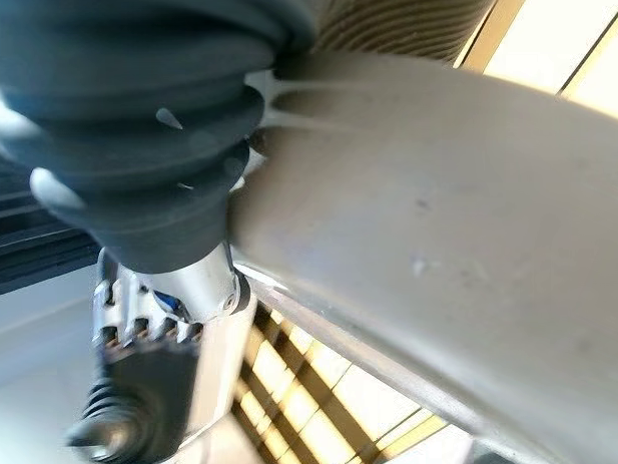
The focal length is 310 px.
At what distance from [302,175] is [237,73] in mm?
31

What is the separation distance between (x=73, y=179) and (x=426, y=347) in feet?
0.348

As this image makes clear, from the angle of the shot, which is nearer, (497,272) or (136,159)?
(136,159)

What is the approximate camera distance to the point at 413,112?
0.080 m

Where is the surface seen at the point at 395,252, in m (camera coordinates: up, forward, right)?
(-0.006, 0.100, 0.027)

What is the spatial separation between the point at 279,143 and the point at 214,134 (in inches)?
0.98

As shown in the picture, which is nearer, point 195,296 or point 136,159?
point 136,159

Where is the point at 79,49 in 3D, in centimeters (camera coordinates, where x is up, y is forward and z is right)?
(2.8, 4.9, -3.5)

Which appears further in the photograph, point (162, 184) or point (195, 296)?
point (195, 296)

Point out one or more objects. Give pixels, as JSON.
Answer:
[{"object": "plate", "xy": [443, 220]}]

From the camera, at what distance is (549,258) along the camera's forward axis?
92 millimetres

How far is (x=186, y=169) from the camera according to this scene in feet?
0.230

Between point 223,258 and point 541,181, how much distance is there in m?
0.087

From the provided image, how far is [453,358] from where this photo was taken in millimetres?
101

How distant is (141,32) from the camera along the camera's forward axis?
5.1 cm

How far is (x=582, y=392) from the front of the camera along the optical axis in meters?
0.089

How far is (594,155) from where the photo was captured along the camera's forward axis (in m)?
0.070

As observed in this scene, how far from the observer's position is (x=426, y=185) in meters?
0.078
